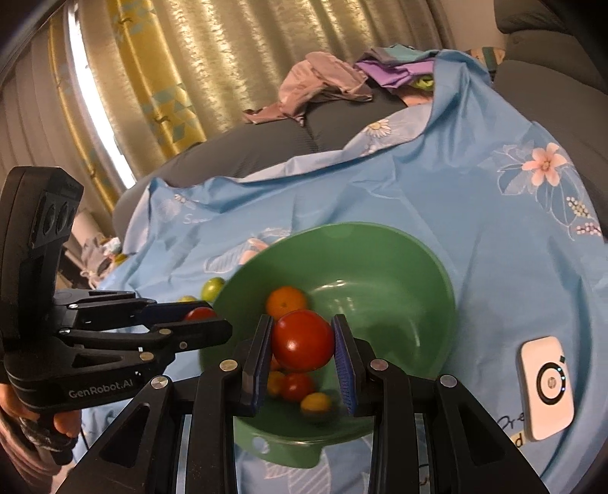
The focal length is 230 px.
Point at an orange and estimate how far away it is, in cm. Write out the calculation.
Pixel: (284, 301)
Edge pixels: (265, 308), (304, 293)
Span in pixels = √((304 - 265)² + (308 - 293)²) = 42 px
Real span ≈ 4.5 cm
Distance = focal length · real span / span in pixels = 230 · 4.5 / 42 = 24.6 cm
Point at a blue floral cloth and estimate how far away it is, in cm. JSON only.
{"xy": [459, 172], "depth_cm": 40.1}
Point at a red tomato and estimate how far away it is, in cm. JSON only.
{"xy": [303, 336], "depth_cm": 10.2}
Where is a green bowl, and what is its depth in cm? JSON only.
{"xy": [370, 273], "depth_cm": 24.0}
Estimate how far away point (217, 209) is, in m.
0.608
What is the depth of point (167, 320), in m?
0.142
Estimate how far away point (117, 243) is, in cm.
71.0
